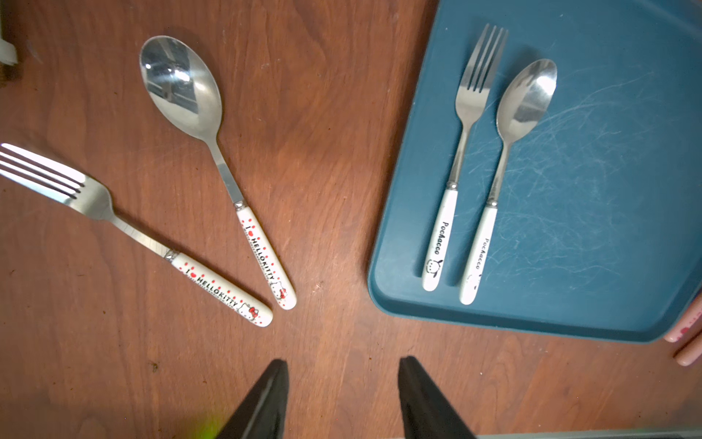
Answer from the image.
From the camera, how far is the steel fork located at 479,74? No need to be exact.
170 millimetres
Is the steel fork located at 479,74 located on the left relative to the gripper in this image? (Y/N)
N
How much up or down, in end-effector terms, separates the jaws' aim from the steel fork located at 479,74? No need to be exact.
Up: 97 millimetres
